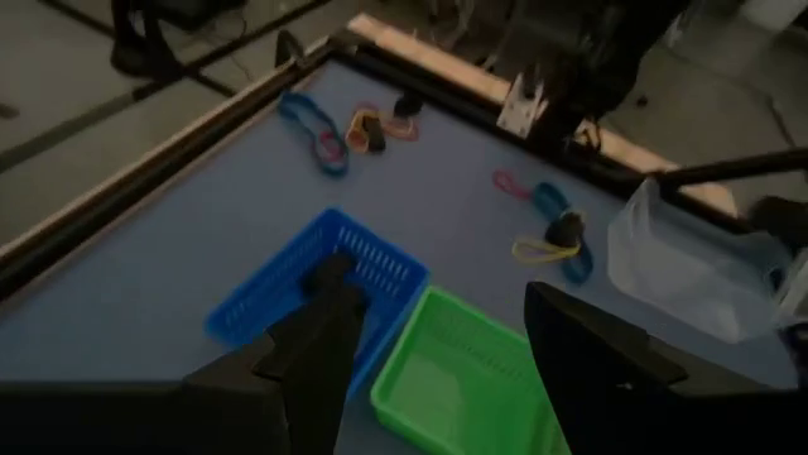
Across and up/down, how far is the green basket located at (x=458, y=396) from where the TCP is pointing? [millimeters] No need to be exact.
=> 34 mm right and 200 mm down
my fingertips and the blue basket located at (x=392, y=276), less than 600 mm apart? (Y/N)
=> Y
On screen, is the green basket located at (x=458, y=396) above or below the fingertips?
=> below
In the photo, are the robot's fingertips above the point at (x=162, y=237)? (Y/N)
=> N
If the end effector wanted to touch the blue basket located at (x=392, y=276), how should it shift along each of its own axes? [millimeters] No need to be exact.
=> 25 mm left, 114 mm down and 248 mm forward
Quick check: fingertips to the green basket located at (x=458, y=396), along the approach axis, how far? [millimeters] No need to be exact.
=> 187 mm
